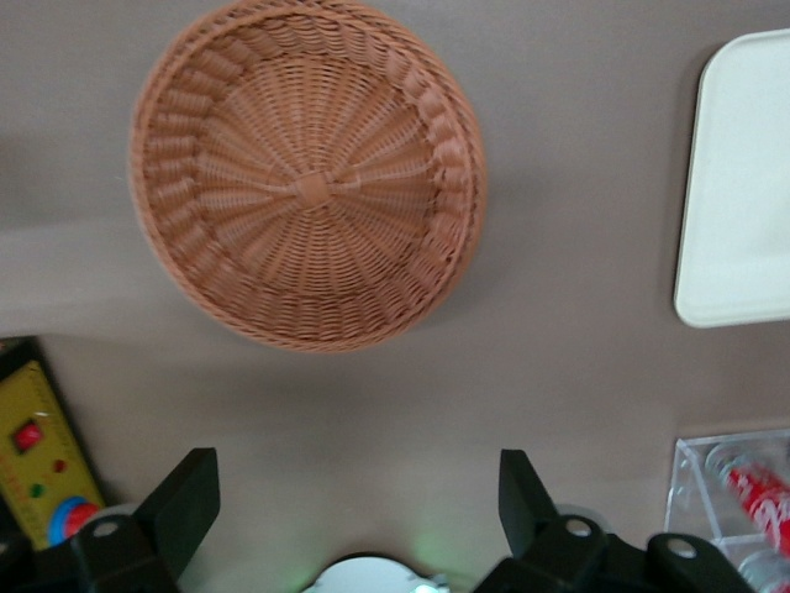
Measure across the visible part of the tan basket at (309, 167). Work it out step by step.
True span ≈ 28.6 cm
Opposite edges: (132, 176), (484, 176)
Apparent span = 484 - 132 = 352 px
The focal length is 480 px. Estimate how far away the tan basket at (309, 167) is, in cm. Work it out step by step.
Depth = focal length × true span / apparent span = 480 × 28.6 / 352 = 39.0 cm
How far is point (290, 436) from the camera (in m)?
0.560
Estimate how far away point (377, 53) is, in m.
0.370
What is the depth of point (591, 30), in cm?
39.7
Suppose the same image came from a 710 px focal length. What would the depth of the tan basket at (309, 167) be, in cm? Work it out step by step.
Depth = focal length × true span / apparent span = 710 × 28.6 / 352 = 57.7 cm
